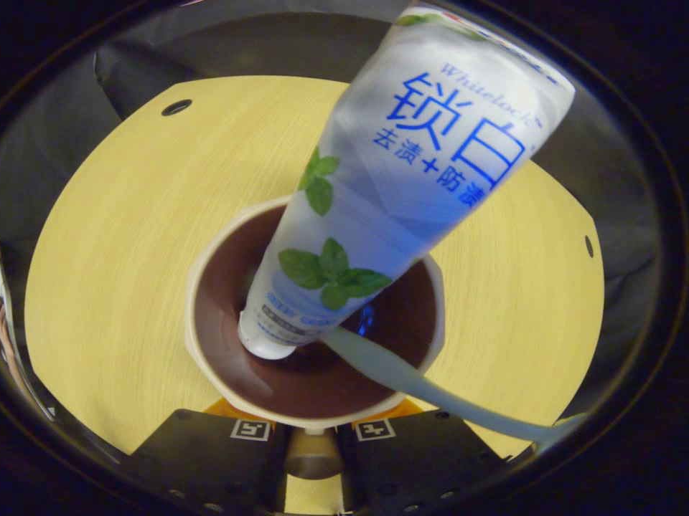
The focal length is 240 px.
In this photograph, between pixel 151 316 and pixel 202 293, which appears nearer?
pixel 202 293

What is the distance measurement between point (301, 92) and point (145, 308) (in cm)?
39.7

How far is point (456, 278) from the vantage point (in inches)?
8.40

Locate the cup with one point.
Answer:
(349, 390)

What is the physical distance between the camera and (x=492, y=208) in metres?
0.254

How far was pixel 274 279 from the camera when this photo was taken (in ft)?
0.233

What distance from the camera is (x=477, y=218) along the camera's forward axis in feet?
0.795

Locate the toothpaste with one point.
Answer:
[405,193]

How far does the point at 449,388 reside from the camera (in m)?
0.180

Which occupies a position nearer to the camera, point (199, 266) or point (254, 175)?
point (199, 266)

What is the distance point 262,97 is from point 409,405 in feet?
1.396

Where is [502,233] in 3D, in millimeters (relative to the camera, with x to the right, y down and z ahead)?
(207, -37, 245)

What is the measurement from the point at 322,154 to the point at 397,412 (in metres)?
0.100

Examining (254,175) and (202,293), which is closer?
(202,293)

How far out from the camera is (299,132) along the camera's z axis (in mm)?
237

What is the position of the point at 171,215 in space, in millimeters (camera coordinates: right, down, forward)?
(-174, -52, 182)

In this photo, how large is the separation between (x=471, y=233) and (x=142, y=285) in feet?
1.160

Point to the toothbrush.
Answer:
(425,390)

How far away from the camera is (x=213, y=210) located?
0.628ft

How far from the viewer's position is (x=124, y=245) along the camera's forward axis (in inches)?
6.33
